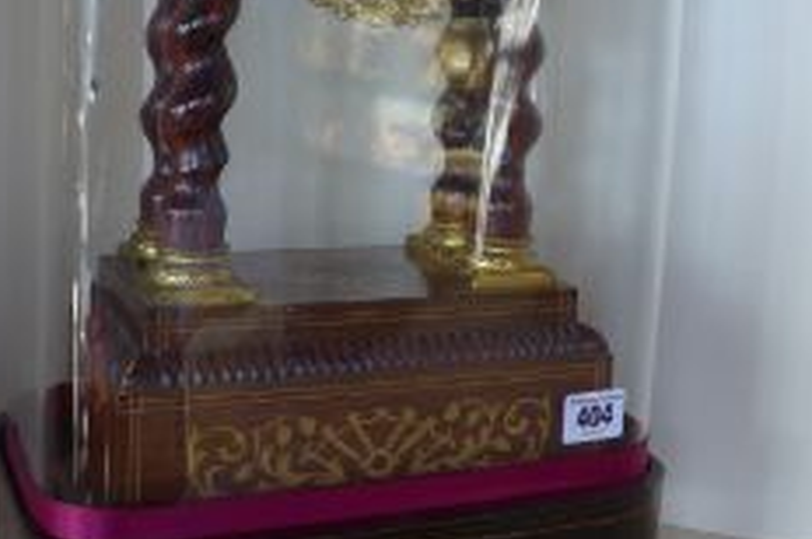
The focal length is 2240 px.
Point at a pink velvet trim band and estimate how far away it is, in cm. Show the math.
Position in the image: (309, 502)
Opposite edges: (36, 523), (645, 467)
Size in pixels = √((645 - 36)² + (523 - 467)²) = 612 px
Actual size ≈ 26.7 cm
Distance from the camera = focal length · actual size / size in pixels = 2240 · 26.7 / 612 = 97.7 cm
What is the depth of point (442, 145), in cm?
114.9
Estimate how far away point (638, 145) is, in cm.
118.1
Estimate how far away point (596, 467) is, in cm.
106.1
